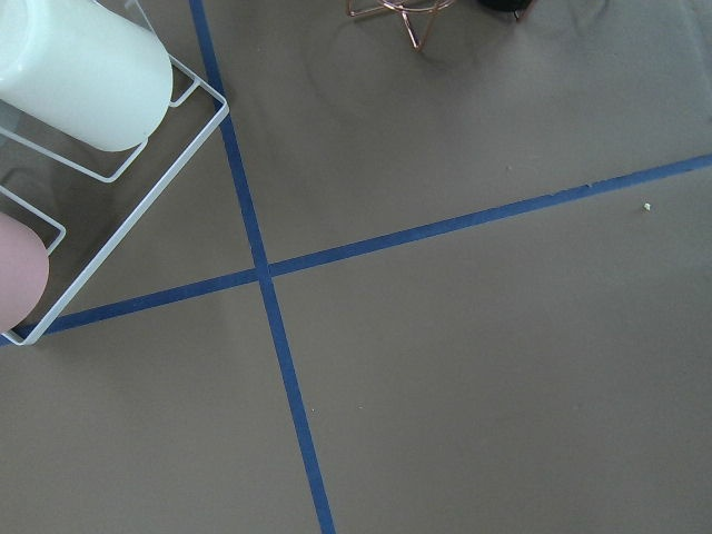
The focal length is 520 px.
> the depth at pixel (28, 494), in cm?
The depth is 35.9 cm.
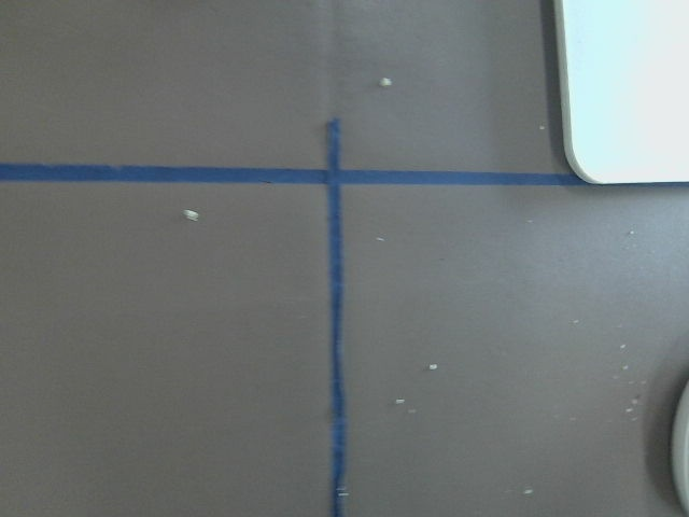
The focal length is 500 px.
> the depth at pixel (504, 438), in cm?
The depth is 37.3 cm.
